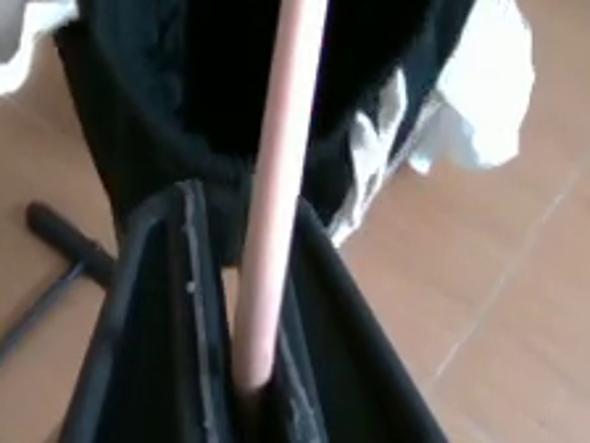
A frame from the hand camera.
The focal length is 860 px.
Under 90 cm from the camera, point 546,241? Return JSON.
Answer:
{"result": false}
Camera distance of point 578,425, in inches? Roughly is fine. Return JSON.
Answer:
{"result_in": 49}
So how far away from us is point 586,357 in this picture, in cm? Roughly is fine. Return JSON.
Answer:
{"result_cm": 130}
